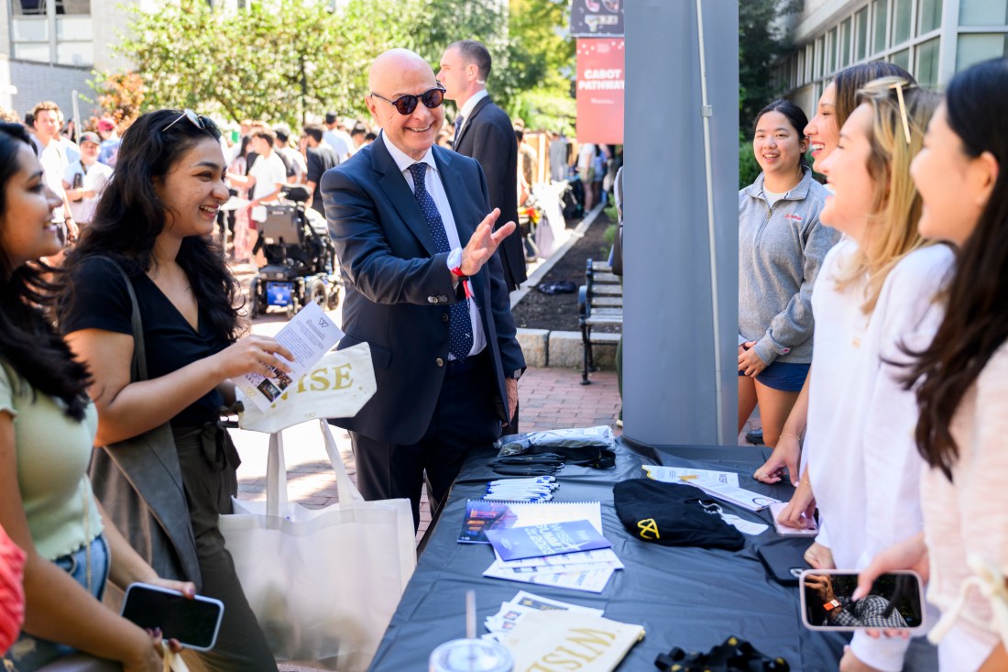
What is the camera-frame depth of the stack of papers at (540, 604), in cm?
219.7
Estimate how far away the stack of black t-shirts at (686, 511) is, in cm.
271.5
